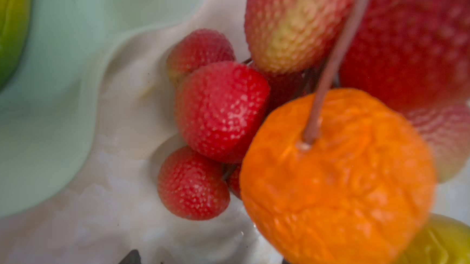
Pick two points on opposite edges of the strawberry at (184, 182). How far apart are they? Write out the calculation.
Actual size ~ 3.8 cm
Endpoints: (160, 169), (227, 205)
Size in pixels = sqrt((227 - 160)**2 + (205 - 169)**2) = 76 px
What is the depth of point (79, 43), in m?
0.11
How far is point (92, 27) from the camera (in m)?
0.11
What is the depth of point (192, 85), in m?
0.07
